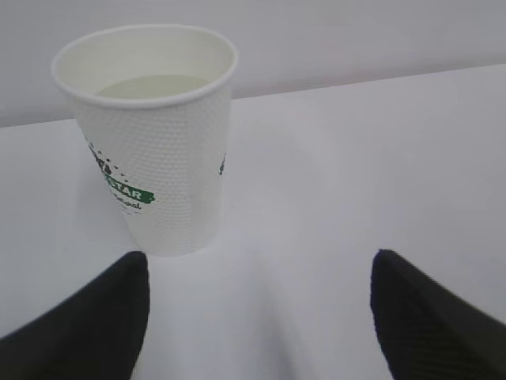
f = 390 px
Tell me how wide the paper cup at (153, 134) is.
[A] 4.7cm [B] 7.4cm
-> B
How far into the scene is the paper cup at (153, 134), counting from the camera?
[A] 16.9cm [B] 8.2cm
-> A
I'd like the real length of the paper cup at (153, 134), please.
[A] 77.3cm [B] 11.6cm [C] 21.9cm [D] 41.1cm
-> B
